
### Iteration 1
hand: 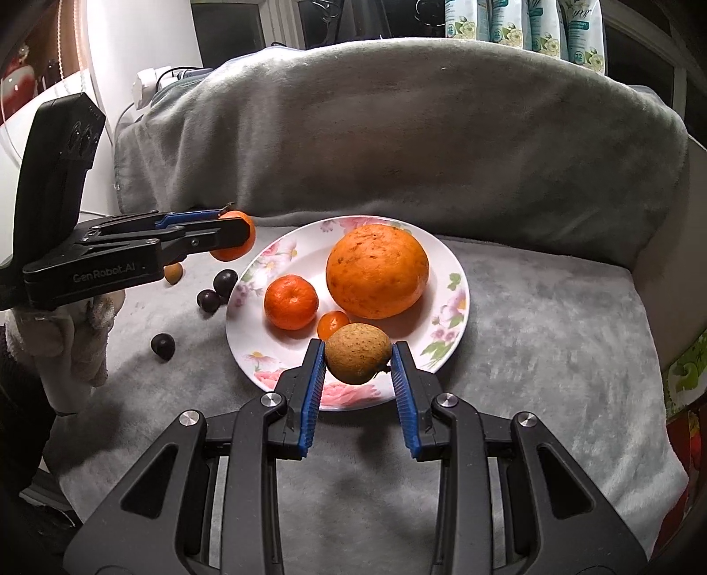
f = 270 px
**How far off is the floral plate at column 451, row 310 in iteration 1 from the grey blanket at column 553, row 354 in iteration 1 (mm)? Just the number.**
91


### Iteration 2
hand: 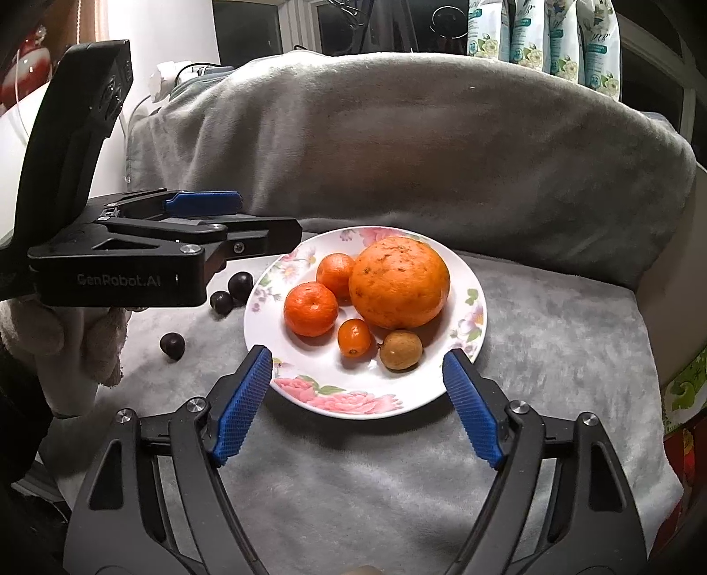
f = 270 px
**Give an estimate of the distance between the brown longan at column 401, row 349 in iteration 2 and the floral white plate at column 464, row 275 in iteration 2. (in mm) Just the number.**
85

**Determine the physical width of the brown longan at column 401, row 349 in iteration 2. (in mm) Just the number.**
29

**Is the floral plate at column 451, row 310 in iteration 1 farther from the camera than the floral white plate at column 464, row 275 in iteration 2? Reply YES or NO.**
NO

